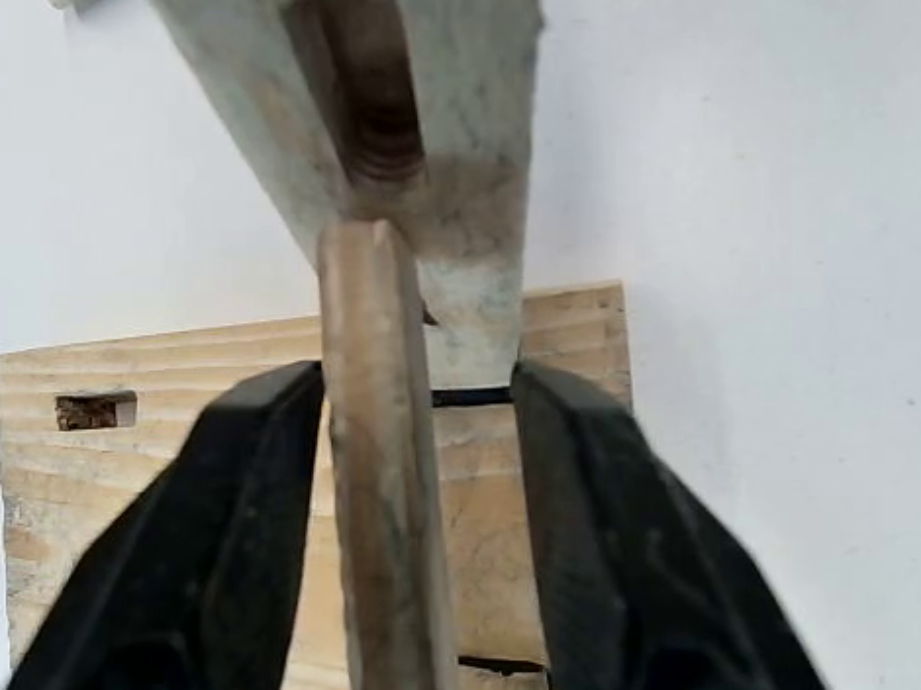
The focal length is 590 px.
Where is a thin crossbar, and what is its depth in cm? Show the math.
Position in the image: (379, 336)
Endpoints: (336, 489), (438, 480)
Apparent size = √((438 - 336)² + (489 - 480)²) = 102 px
True size ≈ 1.4 cm
Distance = focal length · true size / apparent size = 590 · 1.4 / 102 = 8.1 cm
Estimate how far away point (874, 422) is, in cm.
16.1
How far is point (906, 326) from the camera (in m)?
0.160
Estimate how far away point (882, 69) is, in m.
0.163
